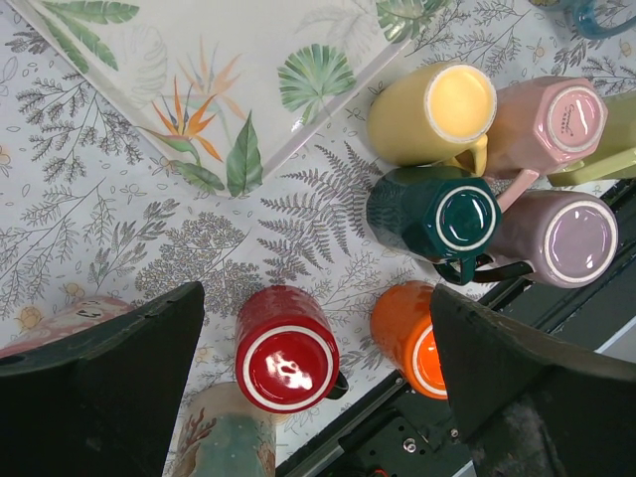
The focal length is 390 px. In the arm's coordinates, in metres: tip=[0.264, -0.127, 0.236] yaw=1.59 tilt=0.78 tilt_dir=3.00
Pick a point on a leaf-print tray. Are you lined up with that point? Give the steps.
Leaf-print tray: pixel (229, 83)
Where the gripper would land if it went straight down: (279, 239)
Offset right in the image ≈ -0.046 m
Offset up in the image ≈ 0.139 m
Image right, in the arm's axes = (cos(yaw), sin(yaw)) = (cos(1.59), sin(1.59)) = (-0.019, 1.000)
Image up, in the arm's axes = (-sin(yaw), cos(yaw)) = (-1.000, -0.019)
Move = offset right × image right + offset up × image up = -0.046 × (-0.019, 1.000) + 0.139 × (-1.000, -0.019) = (-0.138, -0.049) m
New position = tip + move = (0.264, -0.127) + (-0.138, -0.049) = (0.126, -0.176) m
Length of the move = √((-0.138)² + (-0.049)²) = 0.146 m
Lined up (within 0.02 m)? 0.146 ≥ 0.02, so no
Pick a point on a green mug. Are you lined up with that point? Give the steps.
Green mug: pixel (438, 214)
Where the gripper would land if it went straight down: (279, 239)
Offset right in the image ≈ 0.105 m
Offset up in the image ≈ 0.029 m
Image right, in the arm's axes = (cos(yaw), sin(yaw)) = (cos(1.59), sin(1.59)) = (-0.019, 1.000)
Image up, in the arm's axes = (-sin(yaw), cos(yaw)) = (-1.000, -0.019)
Move = offset right × image right + offset up × image up = 0.105 × (-0.019, 1.000) + 0.029 × (-1.000, -0.019) = (-0.031, 0.104) m
New position = tip + move = (0.264, -0.127) + (-0.031, 0.104) = (0.233, -0.023) m
Length of the move = √((-0.031)² + 0.104²) = 0.109 m
Lined up (within 0.02 m)? 0.109 ≥ 0.02, so no
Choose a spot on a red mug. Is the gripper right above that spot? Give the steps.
Red mug: pixel (288, 357)
Where the gripper would land if it went straight down: (279, 239)
Offset right in the image ≈ 0.002 m
Offset up in the image ≈ -0.083 m
Image right, in the arm's axes = (cos(yaw), sin(yaw)) = (cos(1.59), sin(1.59)) = (-0.019, 1.000)
Image up, in the arm's axes = (-sin(yaw), cos(yaw)) = (-1.000, -0.019)
Move = offset right × image right + offset up × image up = 0.002 × (-0.019, 1.000) + (-0.083) × (-1.000, -0.019) = (0.083, 0.004) m
New position = tip + move = (0.264, -0.127) + (0.083, 0.004) = (0.347, -0.123) m
Length of the move = √(0.083² + 0.004²) = 0.083 m
Lined up (within 0.02 m)? 0.083 ≥ 0.02, so no
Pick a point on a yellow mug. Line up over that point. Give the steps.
Yellow mug: pixel (433, 114)
Where the gripper would land if it went straight down: (279, 239)
Offset right in the image ≈ 0.102 m
Offset up in the image ≈ 0.099 m
Image right, in the arm's axes = (cos(yaw), sin(yaw)) = (cos(1.59), sin(1.59)) = (-0.019, 1.000)
Image up, in the arm's axes = (-sin(yaw), cos(yaw)) = (-1.000, -0.019)
Move = offset right × image right + offset up × image up = 0.102 × (-0.019, 1.000) + 0.099 × (-1.000, -0.019) = (-0.101, 0.100) m
New position = tip + move = (0.264, -0.127) + (-0.101, 0.100) = (0.163, -0.027) m
Length of the move = √((-0.101)² + 0.100²) = 0.142 m
Lined up to begin with (within 0.02 m)? 0.142 ≥ 0.02, so no
